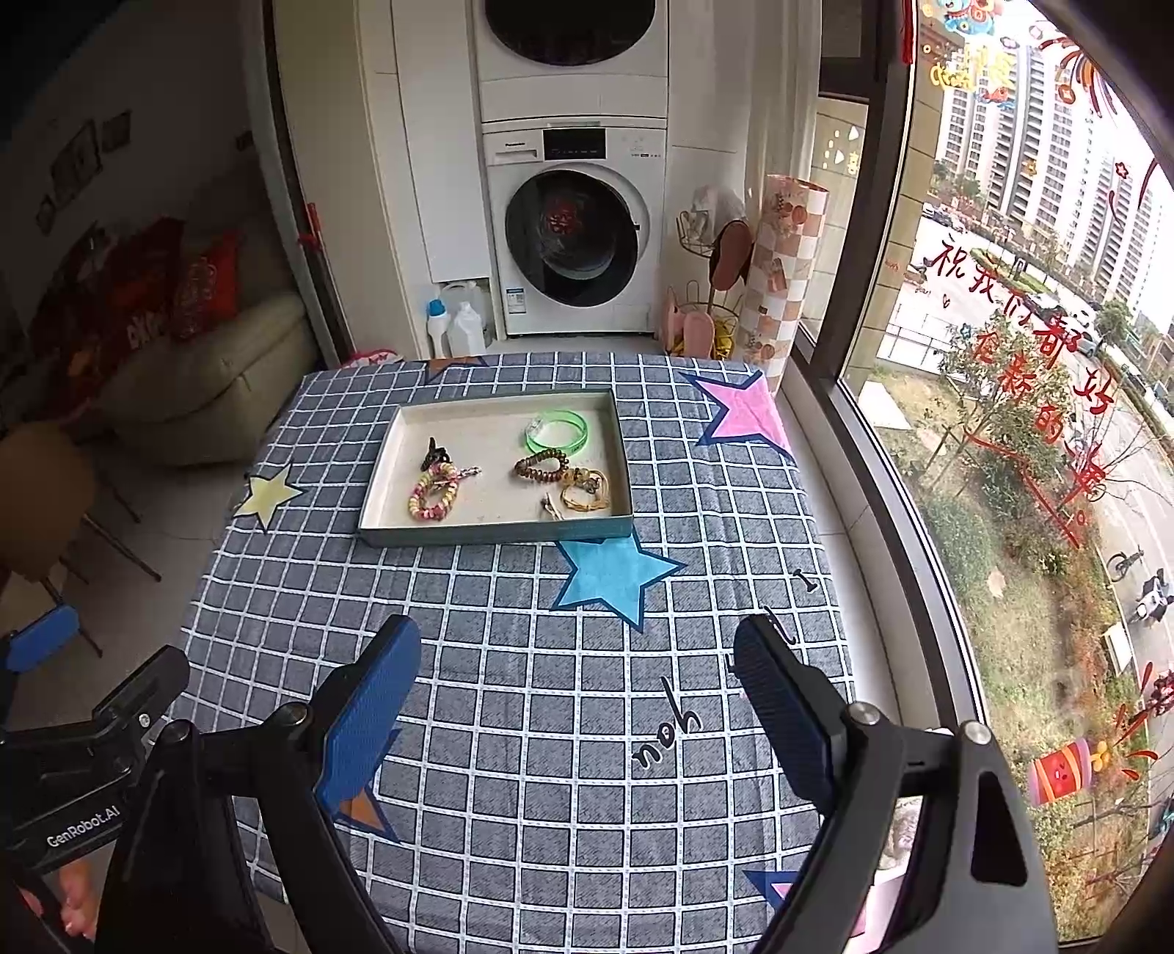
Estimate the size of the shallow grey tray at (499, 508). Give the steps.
True span ≈ 30.5 cm
Opposite edges: (373, 473), (627, 462)
Span in pixels = √((627 − 373)² + (473 − 462)²) = 254 px
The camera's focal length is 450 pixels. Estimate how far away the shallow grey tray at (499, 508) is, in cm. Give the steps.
Depth = focal length × true span ÷ span in pixels = 450 × 30.5 ÷ 254 = 54.0 cm
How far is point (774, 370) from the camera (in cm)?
122.6
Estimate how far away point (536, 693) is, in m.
0.366
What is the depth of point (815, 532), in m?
0.462
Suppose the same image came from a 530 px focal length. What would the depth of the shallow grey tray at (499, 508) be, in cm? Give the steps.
Depth = focal length × true span ÷ span in pixels = 530 × 30.5 ÷ 254 = 63.6 cm
